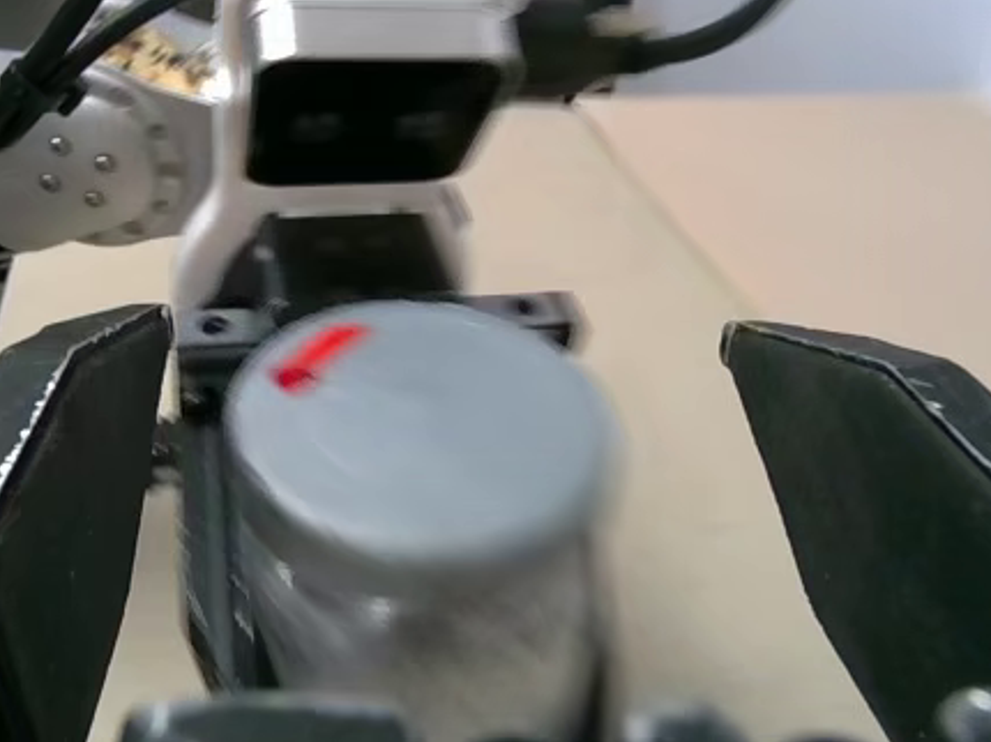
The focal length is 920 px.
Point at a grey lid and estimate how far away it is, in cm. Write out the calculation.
Location: (443, 452)
Edge pixels: (238, 469), (609, 412)
Span in pixels = √((609 - 238)² + (469 - 412)²) = 375 px
Real span ≈ 4.4 cm
Depth = focal length × real span / span in pixels = 920 × 4.4 / 375 = 10.8 cm
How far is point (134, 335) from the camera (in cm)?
9.0
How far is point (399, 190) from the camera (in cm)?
18.0
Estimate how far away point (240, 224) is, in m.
0.18
